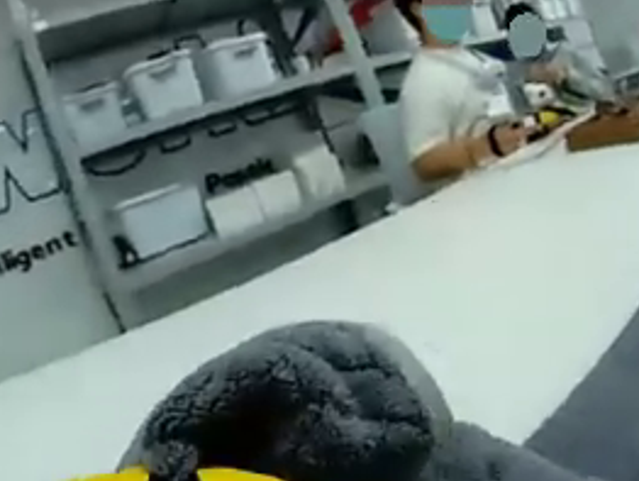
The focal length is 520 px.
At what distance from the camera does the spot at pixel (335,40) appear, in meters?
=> 3.188 meters
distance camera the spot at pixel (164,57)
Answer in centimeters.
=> 199.4 centimeters
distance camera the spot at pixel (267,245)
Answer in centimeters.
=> 285.5 centimeters
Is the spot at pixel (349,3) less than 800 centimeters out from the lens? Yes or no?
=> Yes
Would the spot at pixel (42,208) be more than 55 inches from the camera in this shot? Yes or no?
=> Yes
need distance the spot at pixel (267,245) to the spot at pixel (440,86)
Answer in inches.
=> 62.5 inches
